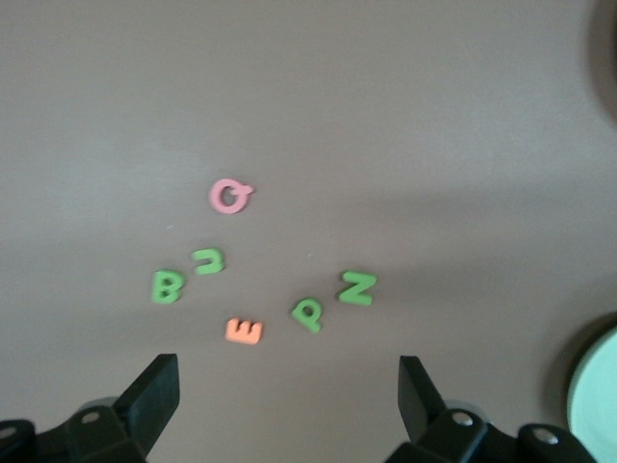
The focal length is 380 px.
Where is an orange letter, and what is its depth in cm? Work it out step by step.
Position in the image: (245, 332)
Edges: (227, 328), (260, 334)
Apparent size = sqrt((260 - 227)^2 + (334 - 328)^2) = 34 px
Actual size: about 3.3 cm
Depth = focal length * actual size / apparent size = 380 * 3.3 / 34 = 36.9 cm
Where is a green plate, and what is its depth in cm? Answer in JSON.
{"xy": [592, 394], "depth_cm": 38.8}
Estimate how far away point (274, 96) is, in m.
0.345
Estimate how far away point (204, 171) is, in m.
0.351
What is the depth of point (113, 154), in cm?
34.6
